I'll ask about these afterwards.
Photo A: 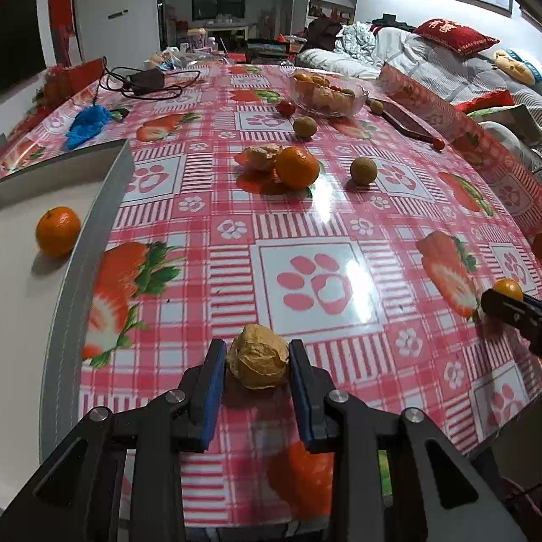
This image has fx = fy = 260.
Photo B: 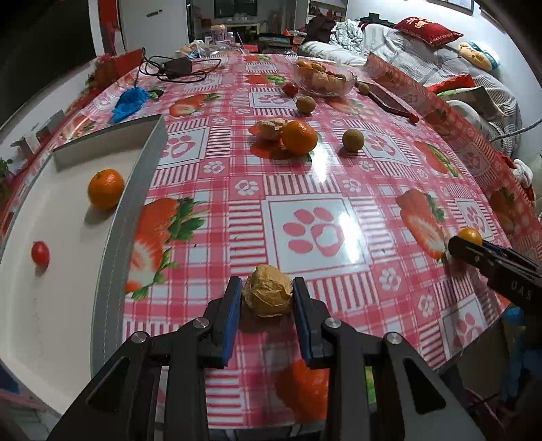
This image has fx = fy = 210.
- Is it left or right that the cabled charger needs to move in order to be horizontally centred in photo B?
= right
